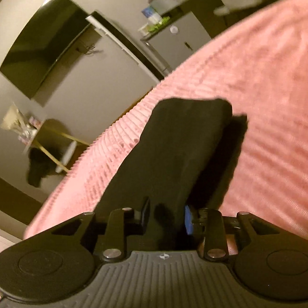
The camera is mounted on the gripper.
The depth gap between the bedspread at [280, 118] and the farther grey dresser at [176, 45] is 38.5 inches.
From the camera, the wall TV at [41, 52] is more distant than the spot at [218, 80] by 39.2 inches.
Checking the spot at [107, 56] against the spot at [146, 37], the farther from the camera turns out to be the spot at [107, 56].
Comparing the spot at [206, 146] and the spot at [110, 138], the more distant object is the spot at [110, 138].
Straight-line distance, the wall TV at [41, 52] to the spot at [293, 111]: 74.6 inches.
